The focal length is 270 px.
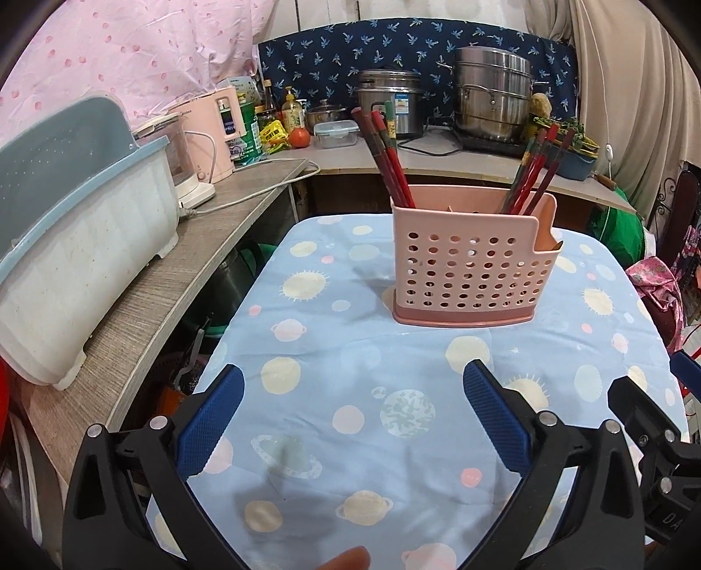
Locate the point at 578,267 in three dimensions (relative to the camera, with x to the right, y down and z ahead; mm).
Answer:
(394, -30, 345)

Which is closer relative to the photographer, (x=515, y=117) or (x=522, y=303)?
(x=522, y=303)

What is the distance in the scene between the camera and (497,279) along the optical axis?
0.249 m

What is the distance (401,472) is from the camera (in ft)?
0.620

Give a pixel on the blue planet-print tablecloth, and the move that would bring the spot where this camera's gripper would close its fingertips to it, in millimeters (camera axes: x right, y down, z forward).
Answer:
(351, 351), offset (0, 39, 160)

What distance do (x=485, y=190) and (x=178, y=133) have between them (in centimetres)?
62.8

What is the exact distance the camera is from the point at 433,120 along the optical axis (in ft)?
3.355

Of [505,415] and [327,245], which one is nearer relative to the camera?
[505,415]

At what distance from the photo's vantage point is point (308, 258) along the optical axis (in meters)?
0.431

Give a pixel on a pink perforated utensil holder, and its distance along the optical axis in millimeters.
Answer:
(469, 263), 247 millimeters

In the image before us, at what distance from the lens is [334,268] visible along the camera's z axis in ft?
1.325

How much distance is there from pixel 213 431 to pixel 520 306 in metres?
0.320

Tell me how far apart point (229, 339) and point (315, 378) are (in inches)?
5.20

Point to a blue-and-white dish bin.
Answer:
[66, 219]

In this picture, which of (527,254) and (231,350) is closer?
(527,254)

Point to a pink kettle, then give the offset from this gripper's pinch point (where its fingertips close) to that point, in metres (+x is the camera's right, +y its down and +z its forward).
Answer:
[219, 127], offset (-0.341, -0.440, 0.421)

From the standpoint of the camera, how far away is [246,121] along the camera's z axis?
65.9 cm

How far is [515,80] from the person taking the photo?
1.737 feet

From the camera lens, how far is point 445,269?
25.2cm

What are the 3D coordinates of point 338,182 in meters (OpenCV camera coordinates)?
(-0.040, -0.314, 0.787)

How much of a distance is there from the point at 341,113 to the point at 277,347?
1.004 m
